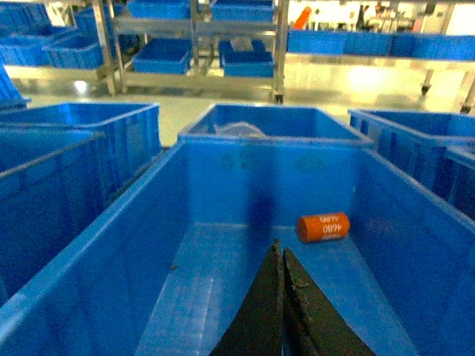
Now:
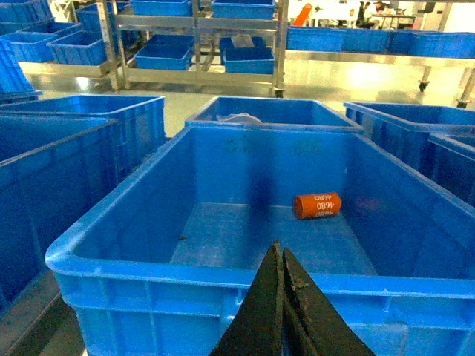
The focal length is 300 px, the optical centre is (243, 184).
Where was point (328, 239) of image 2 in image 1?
[336, 267]
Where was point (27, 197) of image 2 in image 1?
out of view
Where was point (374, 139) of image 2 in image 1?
[382, 151]
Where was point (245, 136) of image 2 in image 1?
[243, 151]
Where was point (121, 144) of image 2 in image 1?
[109, 158]
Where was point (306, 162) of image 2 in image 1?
[311, 180]
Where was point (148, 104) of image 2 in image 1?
[140, 113]
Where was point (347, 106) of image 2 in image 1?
[352, 114]
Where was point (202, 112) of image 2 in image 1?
[198, 122]
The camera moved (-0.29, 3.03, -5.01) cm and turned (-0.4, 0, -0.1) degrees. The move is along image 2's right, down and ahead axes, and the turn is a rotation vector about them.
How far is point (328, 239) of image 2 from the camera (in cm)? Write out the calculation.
In image 1: (336, 267)
Lens distortion: small
With the camera's turn undone = (336, 267) rotated by (0.4, 0, 0.1) degrees = (336, 265)
Shift in y = 265 - 239 = 26 px
Pixels from centre = 265 - 184 = 81 px
Depth = (focal length * move down - pixels from centre * move ahead) / shift = (300 * 3.03 - 81 * (-5.01)) / 26 = (909 - (-405.81)) / 26 = 1314.81 / 26 = 50.6 cm
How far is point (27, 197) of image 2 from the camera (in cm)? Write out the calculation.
In image 1: out of view, so can't triangulate
Estimated depth ~ 36.1 cm
